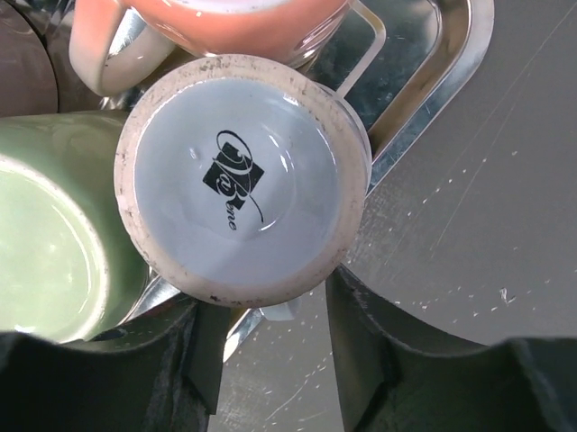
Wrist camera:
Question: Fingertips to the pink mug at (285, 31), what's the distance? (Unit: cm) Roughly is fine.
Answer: 9

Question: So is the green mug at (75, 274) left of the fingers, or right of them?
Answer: left

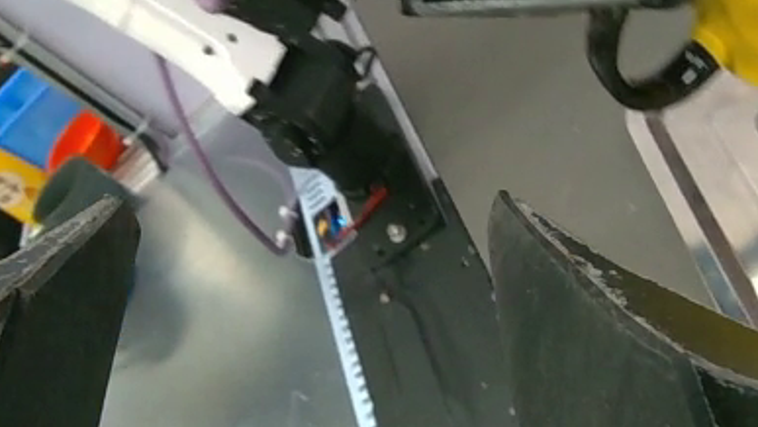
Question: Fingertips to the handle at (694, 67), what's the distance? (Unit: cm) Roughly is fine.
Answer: 13

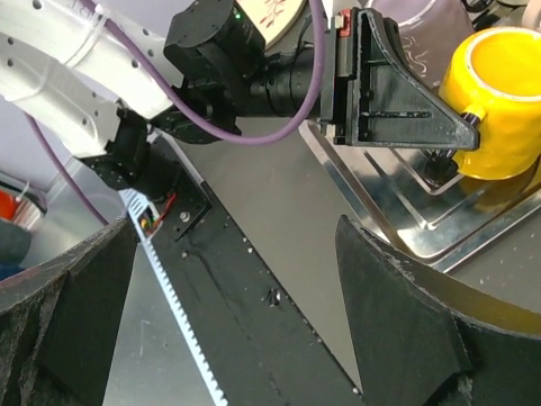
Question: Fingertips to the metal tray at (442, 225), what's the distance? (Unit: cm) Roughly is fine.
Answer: 29

